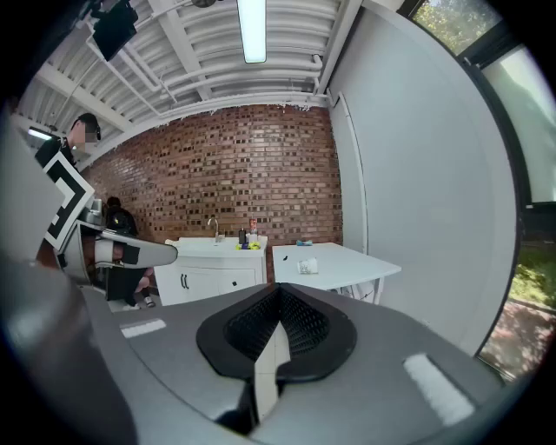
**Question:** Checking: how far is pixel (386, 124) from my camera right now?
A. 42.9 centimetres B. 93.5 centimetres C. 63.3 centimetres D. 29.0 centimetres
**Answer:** C.

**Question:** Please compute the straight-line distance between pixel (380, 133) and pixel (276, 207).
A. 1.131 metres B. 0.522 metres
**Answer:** A.

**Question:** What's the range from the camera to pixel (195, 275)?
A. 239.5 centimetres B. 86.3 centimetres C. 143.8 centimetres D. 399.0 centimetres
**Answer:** B.

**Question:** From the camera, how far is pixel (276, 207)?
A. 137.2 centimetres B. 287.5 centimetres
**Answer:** A.

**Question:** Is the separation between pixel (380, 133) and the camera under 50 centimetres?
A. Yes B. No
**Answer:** B.

